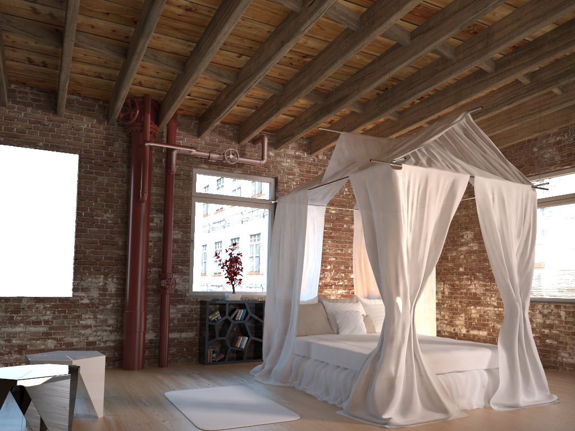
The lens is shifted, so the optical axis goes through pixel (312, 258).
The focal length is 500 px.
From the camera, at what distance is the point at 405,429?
3740mm

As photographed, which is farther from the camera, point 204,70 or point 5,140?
point 5,140

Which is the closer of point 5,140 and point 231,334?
point 5,140

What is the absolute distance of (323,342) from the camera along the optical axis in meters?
5.14

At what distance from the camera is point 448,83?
589cm

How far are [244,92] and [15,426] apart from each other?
12.6 feet

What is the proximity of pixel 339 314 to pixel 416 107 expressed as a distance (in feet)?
9.42

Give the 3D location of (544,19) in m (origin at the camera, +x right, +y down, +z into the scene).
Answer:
(1.95, -2.00, 4.16)

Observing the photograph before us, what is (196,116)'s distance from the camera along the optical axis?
22.4 feet

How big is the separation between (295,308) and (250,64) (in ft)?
8.65

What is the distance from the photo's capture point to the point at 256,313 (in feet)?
23.3

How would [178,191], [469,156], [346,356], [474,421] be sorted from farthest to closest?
[178,191] > [469,156] > [346,356] > [474,421]

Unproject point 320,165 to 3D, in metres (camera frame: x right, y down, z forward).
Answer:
(0.13, -1.47, 7.82)

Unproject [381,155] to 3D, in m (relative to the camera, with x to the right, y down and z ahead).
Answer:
(0.67, -1.00, 4.82)

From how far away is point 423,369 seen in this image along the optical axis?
4.09 m

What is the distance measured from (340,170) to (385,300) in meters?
1.93

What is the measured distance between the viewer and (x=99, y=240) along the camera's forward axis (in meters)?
6.21

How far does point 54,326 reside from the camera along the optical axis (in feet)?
19.5

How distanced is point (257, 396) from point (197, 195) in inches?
130

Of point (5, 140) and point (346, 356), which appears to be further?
point (5, 140)

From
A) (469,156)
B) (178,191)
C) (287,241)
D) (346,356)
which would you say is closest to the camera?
(346,356)

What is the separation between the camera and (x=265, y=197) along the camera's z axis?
744 cm

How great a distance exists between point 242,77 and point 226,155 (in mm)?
1369
